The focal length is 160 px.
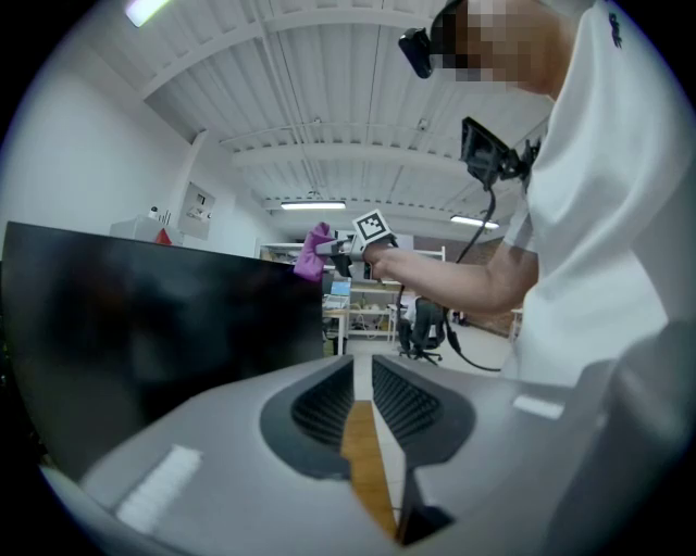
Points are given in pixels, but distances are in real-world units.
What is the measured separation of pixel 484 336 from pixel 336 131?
176.65 inches

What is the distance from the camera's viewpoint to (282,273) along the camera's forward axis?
1.057 feet

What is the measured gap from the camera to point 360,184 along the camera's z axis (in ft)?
8.246

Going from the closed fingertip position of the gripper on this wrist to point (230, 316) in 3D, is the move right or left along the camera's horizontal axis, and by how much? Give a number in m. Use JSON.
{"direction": "left", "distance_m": 0.201}

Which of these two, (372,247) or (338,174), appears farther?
(338,174)

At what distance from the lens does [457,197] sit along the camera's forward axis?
2530mm

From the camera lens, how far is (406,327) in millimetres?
2143

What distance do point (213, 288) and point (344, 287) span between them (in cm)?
227.7

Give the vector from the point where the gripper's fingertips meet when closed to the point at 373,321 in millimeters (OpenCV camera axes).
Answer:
(418, 922, 3305)

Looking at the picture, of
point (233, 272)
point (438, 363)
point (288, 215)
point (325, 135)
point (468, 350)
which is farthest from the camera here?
point (288, 215)

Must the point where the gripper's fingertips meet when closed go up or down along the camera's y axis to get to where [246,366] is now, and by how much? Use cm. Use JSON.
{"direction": "down", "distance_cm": 9.9}

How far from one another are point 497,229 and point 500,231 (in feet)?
0.407

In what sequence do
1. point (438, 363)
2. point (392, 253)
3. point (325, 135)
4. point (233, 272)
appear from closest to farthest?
point (233, 272) < point (392, 253) < point (325, 135) < point (438, 363)

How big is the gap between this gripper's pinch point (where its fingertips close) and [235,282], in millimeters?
237

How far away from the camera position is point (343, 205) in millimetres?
2473

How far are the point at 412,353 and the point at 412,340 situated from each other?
0.302 metres

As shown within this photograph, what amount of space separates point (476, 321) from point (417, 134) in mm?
4401

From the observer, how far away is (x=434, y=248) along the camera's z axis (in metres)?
4.397

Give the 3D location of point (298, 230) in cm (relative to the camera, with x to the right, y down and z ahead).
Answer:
(-131.3, -109.6, 372.5)

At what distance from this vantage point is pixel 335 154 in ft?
5.381

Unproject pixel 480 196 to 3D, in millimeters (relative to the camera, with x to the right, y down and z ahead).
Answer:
(2257, -1443, 2329)

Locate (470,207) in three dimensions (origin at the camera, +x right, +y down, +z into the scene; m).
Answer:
(2.384, -1.407, 2.799)

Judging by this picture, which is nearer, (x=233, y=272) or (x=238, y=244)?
(x=233, y=272)

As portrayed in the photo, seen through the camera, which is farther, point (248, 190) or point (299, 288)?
point (248, 190)

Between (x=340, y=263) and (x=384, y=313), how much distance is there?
8.673 ft

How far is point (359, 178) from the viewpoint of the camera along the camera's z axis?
7.774ft

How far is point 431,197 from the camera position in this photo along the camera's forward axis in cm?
267.7
